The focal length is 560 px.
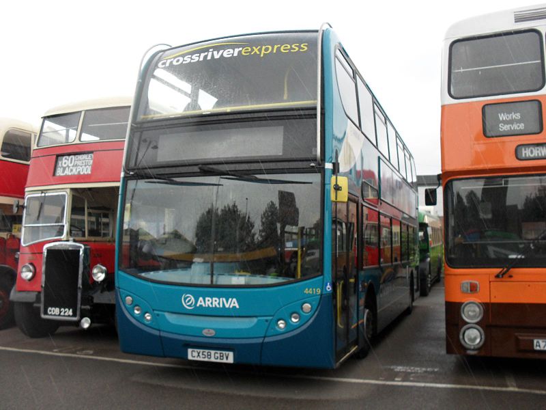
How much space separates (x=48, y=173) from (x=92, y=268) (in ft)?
6.60

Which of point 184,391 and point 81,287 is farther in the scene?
point 81,287

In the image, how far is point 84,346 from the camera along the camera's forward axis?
927cm

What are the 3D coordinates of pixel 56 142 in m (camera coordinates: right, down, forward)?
(-3.99, -1.15, 10.36)

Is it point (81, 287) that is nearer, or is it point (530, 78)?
point (530, 78)

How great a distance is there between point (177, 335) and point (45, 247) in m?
3.95

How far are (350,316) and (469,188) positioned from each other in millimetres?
2128

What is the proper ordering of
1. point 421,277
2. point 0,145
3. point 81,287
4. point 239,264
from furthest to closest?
point 421,277
point 0,145
point 81,287
point 239,264

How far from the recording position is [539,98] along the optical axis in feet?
21.9

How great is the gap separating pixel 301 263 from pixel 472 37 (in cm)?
370

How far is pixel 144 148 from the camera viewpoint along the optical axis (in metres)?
6.96

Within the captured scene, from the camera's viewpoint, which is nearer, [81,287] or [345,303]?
[345,303]

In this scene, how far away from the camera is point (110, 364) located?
7.86 m

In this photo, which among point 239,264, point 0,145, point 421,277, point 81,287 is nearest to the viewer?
point 239,264

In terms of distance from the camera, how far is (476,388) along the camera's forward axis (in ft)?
21.5

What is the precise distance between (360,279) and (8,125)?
8.70m

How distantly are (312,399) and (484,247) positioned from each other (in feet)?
8.65

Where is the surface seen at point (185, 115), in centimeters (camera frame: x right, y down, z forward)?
(-106, -108, 680)

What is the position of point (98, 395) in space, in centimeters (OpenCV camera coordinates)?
(-192, 210, 618)

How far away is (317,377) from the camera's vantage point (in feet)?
23.2

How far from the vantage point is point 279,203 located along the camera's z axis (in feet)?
20.5

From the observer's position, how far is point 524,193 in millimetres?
6551

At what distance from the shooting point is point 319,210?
6.14 m
